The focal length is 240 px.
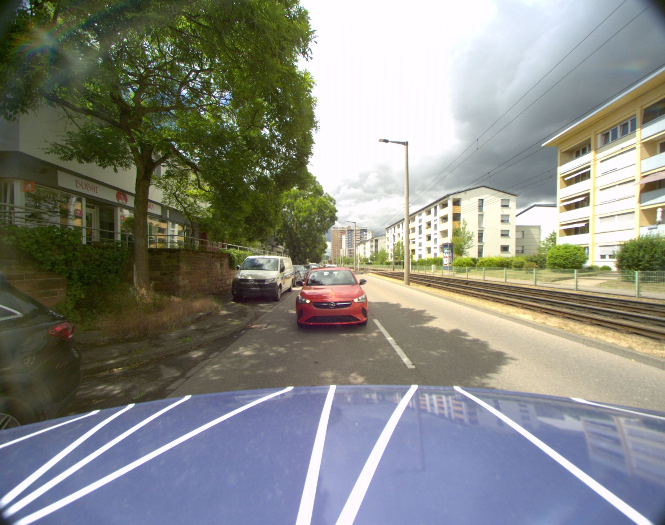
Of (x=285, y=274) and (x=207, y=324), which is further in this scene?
(x=285, y=274)

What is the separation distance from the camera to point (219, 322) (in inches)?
248

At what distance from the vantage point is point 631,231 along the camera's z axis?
19.9m

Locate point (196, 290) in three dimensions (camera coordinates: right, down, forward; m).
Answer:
(-4.92, 1.02, 8.69)

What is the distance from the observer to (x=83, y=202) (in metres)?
8.84

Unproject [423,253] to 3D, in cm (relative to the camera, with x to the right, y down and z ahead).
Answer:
(2054, -200, 5470)

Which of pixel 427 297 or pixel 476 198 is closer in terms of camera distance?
pixel 427 297

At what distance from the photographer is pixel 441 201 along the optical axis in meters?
46.1

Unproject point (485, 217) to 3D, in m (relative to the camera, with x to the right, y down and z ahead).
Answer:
(26.98, -7.93, 42.78)

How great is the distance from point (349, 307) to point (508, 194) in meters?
50.3

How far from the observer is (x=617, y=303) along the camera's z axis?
9.52 m

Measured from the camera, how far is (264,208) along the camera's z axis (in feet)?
20.9

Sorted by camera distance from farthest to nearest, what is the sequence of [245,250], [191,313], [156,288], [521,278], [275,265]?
1. [521,278]
2. [245,250]
3. [275,265]
4. [156,288]
5. [191,313]

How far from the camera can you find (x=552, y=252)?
71.4ft

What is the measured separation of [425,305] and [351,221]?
40.3 m

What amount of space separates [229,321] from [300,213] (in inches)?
979

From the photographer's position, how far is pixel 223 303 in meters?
9.38

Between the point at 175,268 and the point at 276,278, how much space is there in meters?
3.47

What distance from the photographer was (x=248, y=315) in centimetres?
726

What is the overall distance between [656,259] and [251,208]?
20025 mm

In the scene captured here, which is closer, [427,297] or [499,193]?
[427,297]

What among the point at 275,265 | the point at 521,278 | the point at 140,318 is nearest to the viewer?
the point at 140,318

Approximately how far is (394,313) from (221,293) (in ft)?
24.8
